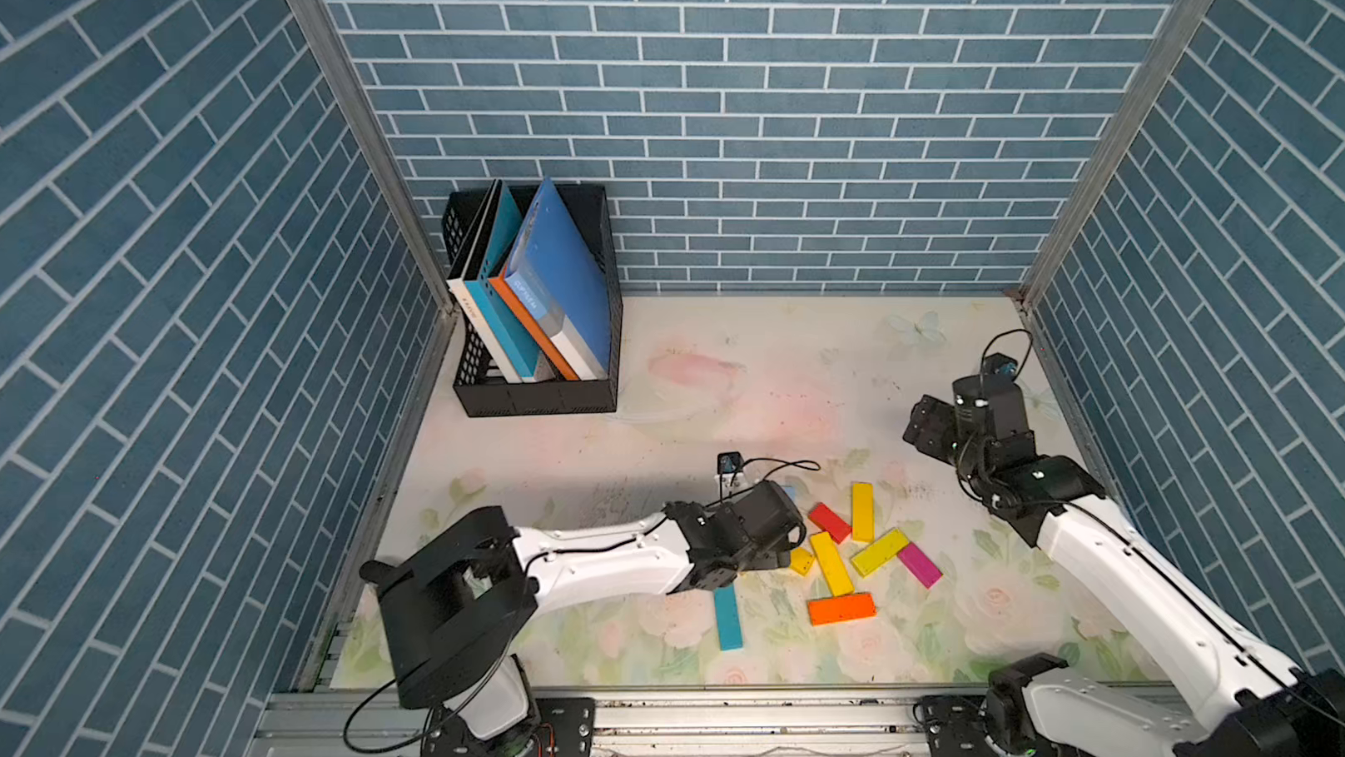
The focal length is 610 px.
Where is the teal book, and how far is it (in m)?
(505, 330), 0.893 m
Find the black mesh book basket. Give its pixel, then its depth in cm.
(485, 386), 110.4 cm
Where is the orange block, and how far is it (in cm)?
(829, 611), 85.1 cm
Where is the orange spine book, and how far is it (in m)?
(547, 349), 0.944 m
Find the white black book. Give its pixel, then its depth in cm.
(496, 352), 93.3 cm
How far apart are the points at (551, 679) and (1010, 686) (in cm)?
55.4
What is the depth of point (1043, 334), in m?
1.253
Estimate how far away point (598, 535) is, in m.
0.535
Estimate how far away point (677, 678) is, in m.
0.798
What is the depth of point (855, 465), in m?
1.001
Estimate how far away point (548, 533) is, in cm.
50.4
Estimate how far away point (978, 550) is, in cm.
91.3
